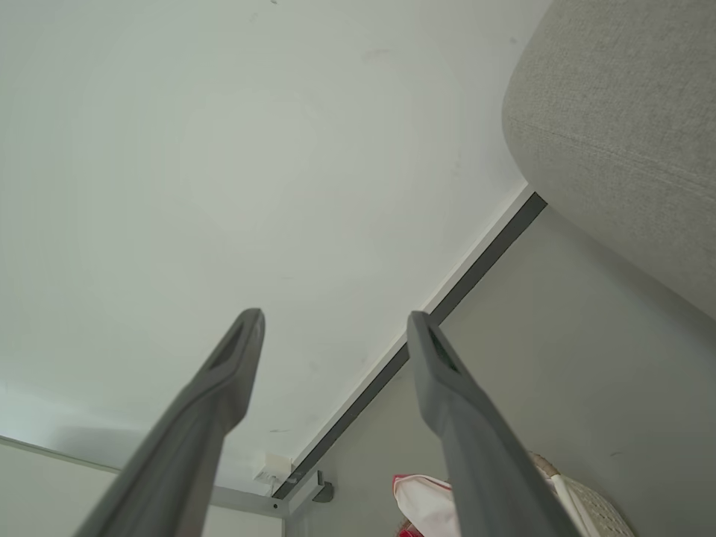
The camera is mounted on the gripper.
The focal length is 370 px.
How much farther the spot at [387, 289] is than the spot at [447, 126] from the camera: 15 cm.
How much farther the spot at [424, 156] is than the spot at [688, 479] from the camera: 30 cm.
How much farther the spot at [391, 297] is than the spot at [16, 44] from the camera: 31 cm.
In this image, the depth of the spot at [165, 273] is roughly 73 cm.
